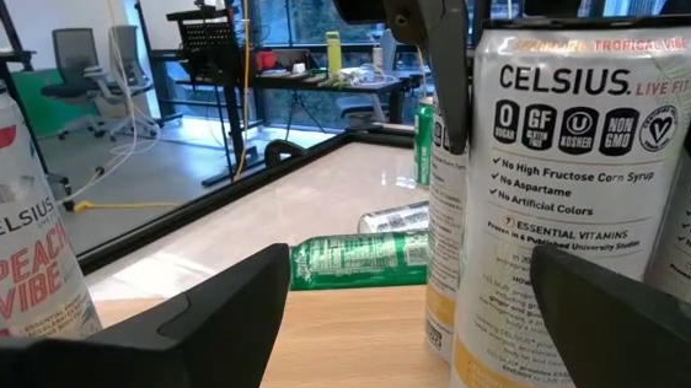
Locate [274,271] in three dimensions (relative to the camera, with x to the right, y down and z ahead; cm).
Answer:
(-1.6, 1.8, 9.4)

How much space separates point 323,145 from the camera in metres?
0.752

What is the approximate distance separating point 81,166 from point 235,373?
159.11 inches

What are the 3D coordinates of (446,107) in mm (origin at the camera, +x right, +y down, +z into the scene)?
(30, -26, 117)

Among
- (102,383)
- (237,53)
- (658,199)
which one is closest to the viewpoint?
(102,383)

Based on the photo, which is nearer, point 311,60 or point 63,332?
point 63,332

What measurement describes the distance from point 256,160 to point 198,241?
289.2cm

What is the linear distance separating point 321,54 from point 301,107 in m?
0.896

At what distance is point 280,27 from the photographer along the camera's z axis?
3527 millimetres

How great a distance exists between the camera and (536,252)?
0.101 meters

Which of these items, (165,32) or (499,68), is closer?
(499,68)

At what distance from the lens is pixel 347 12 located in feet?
0.583

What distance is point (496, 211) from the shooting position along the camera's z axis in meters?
0.114

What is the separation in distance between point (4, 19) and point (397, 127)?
9.001ft

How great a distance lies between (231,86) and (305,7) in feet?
4.451

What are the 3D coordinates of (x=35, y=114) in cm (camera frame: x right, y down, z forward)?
(-287.2, -73.5, 378.3)

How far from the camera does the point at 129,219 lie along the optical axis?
8.103 ft

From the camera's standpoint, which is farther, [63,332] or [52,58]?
[52,58]

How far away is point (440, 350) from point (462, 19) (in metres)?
0.174

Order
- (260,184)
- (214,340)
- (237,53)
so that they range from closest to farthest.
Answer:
(214,340) < (260,184) < (237,53)

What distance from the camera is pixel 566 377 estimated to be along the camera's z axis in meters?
0.121

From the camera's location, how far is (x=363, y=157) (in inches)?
27.87

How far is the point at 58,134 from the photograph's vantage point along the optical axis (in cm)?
397.9
